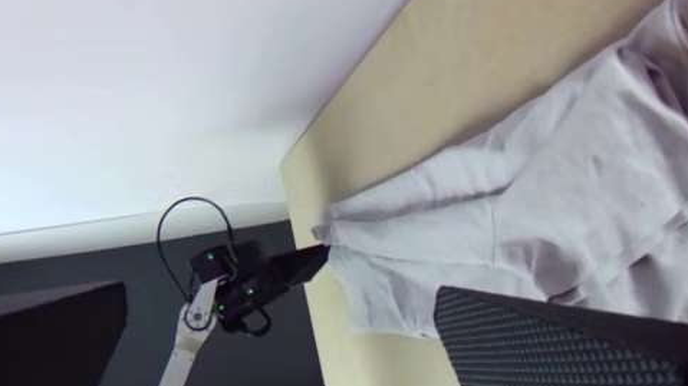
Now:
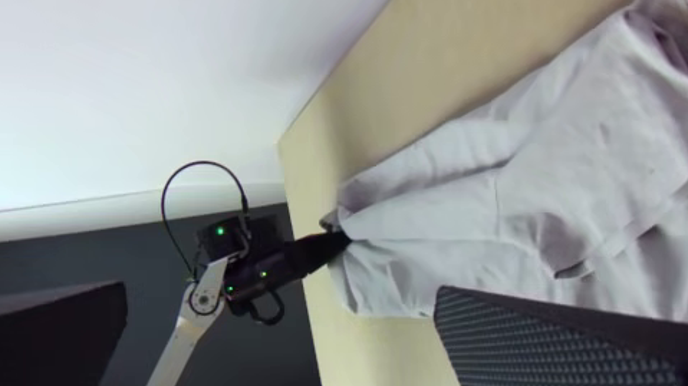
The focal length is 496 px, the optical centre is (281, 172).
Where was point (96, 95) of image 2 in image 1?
[98, 122]
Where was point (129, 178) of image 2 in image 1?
[126, 202]
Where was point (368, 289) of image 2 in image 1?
[370, 306]
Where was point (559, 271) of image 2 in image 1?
[553, 296]
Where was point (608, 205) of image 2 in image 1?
[601, 235]
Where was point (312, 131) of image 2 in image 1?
[312, 153]
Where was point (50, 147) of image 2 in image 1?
[54, 172]
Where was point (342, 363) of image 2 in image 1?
[346, 380]
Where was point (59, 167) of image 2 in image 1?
[62, 190]
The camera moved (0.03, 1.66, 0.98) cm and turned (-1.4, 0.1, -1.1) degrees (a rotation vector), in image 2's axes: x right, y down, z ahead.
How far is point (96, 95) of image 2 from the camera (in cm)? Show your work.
In image 1: (98, 122)
Lens distortion: too large to triangulate
Depth ≈ 65.2 cm
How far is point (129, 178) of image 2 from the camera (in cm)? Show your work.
In image 1: (126, 202)
Lens distortion: small
Corrected for the turn = (126, 202) rotated by (1.4, -0.1, 1.1) degrees = (125, 187)
Shift in y = 187 − 178 = 9 px, too small to triangulate
Depth ≈ 115.4 cm
